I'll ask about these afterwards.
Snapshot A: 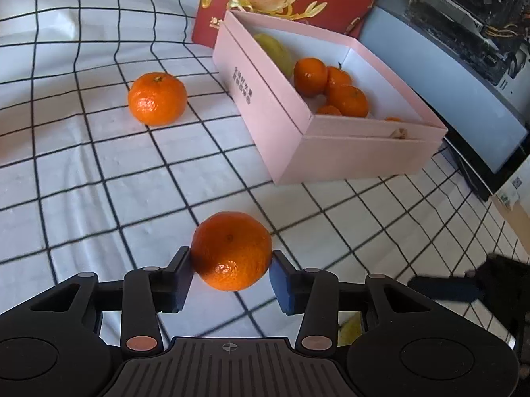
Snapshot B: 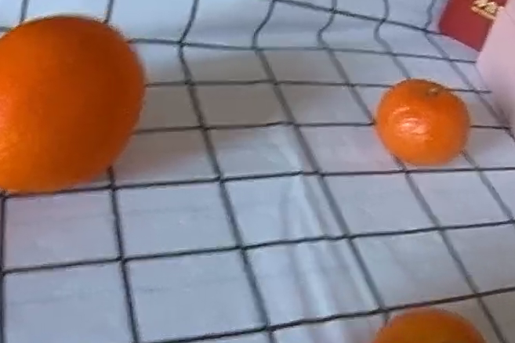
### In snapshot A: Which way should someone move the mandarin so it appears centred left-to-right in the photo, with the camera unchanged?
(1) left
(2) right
2

